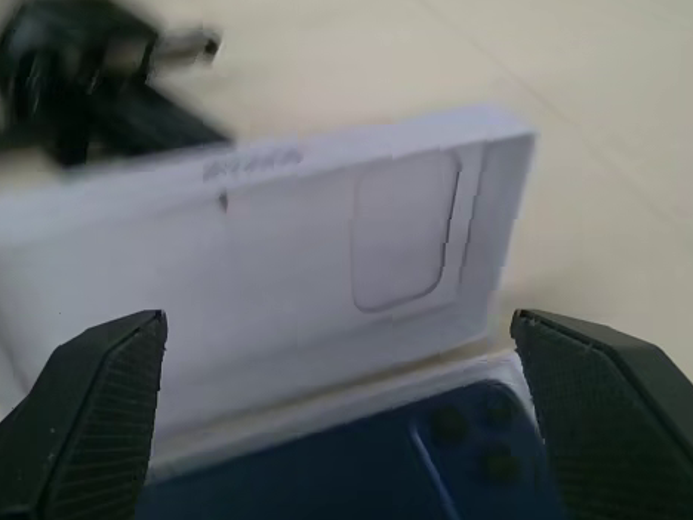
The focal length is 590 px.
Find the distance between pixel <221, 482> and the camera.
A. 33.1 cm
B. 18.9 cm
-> B.
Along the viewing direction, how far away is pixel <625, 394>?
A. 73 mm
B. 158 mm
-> A.
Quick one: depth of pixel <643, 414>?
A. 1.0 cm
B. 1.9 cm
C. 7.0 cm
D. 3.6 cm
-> C.
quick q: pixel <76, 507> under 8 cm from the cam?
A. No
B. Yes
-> B.
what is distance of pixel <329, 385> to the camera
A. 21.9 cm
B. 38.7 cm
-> A.
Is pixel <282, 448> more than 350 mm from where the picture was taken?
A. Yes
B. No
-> B.
